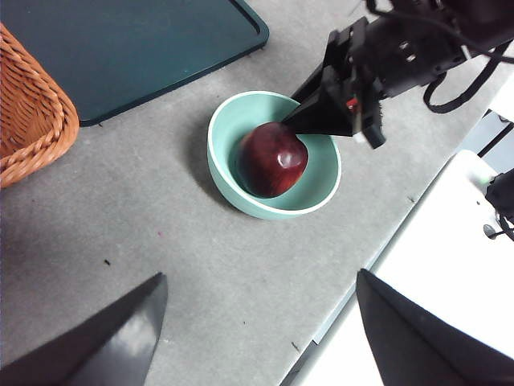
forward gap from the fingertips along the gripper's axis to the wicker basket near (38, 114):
15 centimetres.
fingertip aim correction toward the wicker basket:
15 centimetres to the left and 3 centimetres up.
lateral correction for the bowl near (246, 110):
Left.
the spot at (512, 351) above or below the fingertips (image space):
Below.
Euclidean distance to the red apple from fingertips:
19 centimetres.
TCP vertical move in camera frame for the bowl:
Up.
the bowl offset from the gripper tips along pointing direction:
24 centimetres.
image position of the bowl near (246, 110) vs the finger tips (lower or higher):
Higher.
